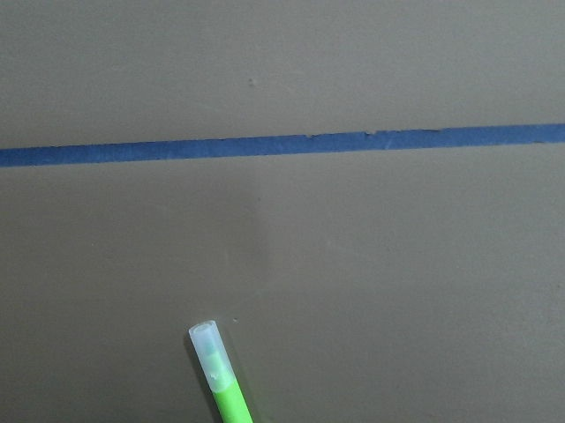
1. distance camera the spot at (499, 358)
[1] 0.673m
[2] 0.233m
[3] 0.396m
2
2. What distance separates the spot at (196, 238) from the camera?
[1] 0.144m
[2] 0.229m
2
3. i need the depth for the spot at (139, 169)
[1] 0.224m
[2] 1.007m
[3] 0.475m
1
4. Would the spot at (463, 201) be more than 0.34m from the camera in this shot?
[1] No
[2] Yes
1
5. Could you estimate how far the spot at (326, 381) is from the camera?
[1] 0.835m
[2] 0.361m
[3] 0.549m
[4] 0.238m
4
